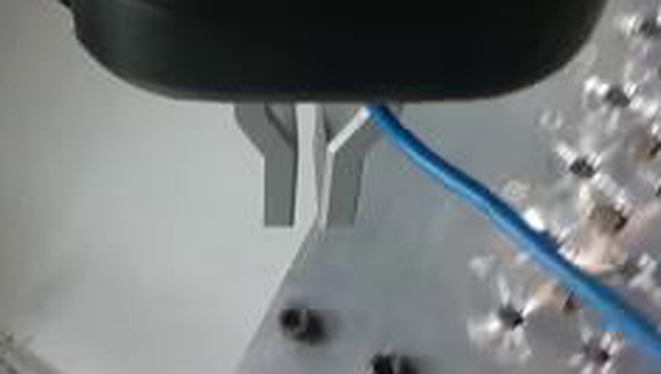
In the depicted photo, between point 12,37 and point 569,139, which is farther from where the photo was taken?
point 12,37

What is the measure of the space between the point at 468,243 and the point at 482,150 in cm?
2.5

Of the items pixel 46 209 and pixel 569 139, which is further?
pixel 46 209

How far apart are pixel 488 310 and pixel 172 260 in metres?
0.99

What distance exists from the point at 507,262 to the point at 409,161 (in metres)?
0.04

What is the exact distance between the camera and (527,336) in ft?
0.66

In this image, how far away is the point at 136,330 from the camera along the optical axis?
3.757 feet

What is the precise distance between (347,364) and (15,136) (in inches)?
52.94

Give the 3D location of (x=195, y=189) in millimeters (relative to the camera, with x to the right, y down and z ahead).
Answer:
(-190, 4, 1191)

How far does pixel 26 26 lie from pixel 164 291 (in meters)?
0.69

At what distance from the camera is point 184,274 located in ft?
3.75

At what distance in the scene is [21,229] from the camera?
4.373ft

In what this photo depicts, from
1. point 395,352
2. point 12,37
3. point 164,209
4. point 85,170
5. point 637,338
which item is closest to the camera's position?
point 637,338

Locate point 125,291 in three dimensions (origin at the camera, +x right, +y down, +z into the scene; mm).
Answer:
(-288, 147, 1181)

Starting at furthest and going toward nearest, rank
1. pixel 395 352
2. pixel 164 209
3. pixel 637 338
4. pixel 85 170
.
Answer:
pixel 85 170
pixel 164 209
pixel 395 352
pixel 637 338

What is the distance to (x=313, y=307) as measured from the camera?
0.23 meters

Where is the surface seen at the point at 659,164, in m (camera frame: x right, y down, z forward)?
(0.073, -0.005, 0.201)

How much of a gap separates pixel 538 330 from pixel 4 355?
118.3 centimetres

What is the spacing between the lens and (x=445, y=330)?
0.21 m

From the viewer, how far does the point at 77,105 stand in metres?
1.39

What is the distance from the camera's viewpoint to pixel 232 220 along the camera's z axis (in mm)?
1139

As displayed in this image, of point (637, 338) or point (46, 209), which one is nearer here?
point (637, 338)

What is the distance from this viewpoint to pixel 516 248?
0.21 metres
